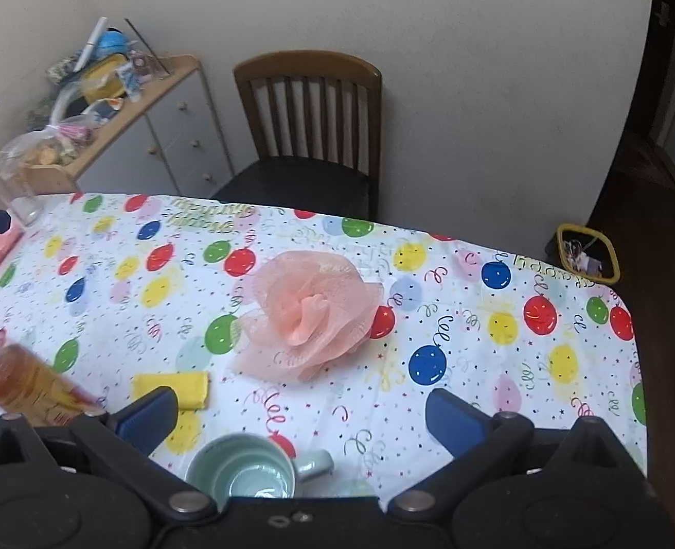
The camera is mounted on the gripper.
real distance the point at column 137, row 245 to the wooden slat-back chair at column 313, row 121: 29.2 in
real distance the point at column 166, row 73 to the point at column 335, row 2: 21.0 in
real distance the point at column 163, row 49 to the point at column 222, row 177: 19.7 in
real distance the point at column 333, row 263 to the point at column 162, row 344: 8.9 in
